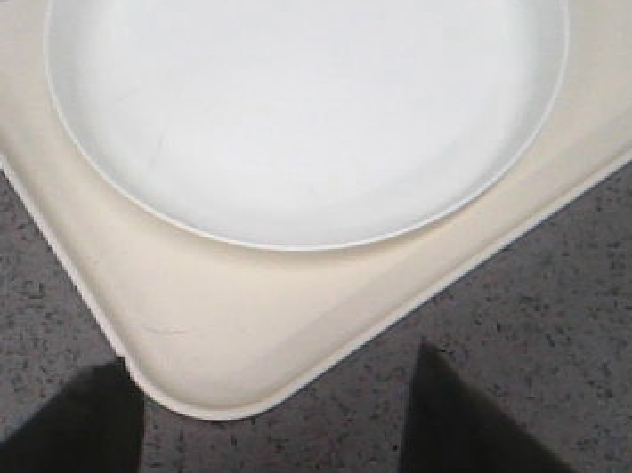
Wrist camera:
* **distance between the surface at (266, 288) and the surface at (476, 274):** 0.07 m
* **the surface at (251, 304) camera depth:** 0.29 m
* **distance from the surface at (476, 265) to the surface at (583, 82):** 0.08 m
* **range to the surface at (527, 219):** 0.29 m
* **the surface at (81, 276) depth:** 0.28 m
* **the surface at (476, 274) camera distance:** 0.29 m
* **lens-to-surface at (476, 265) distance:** 0.29 m
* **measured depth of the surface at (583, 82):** 0.32 m
